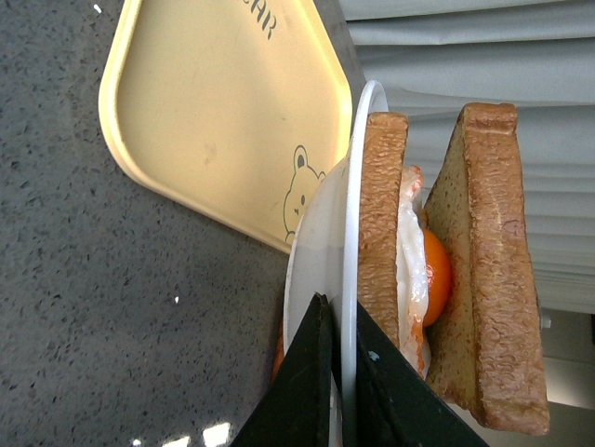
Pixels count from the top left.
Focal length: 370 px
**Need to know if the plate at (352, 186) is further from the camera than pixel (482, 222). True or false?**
False

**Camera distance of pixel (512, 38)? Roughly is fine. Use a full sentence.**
From the lens, pixel (512, 38) is about 42 cm away.

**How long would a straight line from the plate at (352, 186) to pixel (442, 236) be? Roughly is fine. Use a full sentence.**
A straight line from the plate at (352, 186) to pixel (442, 236) would be 8 cm long.

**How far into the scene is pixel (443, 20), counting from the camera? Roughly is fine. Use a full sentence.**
Pixel (443, 20) sits 44 cm from the camera.

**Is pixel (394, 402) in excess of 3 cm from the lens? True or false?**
True

